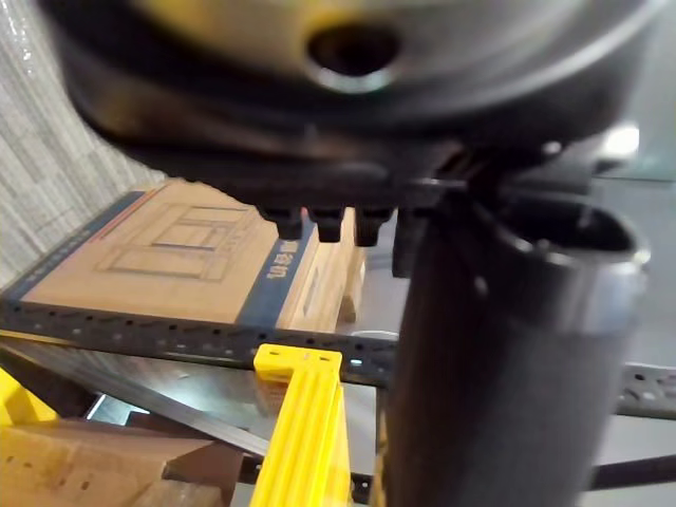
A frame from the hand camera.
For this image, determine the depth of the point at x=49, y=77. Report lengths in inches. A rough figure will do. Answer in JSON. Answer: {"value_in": 27}
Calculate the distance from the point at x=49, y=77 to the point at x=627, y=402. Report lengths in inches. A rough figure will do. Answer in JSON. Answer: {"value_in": 47}
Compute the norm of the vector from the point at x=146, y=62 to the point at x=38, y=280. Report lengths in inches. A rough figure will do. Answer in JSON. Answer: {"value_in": 36}
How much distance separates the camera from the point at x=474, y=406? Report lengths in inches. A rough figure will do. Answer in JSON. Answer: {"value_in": 2}
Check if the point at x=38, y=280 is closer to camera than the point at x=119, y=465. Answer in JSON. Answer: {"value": false}
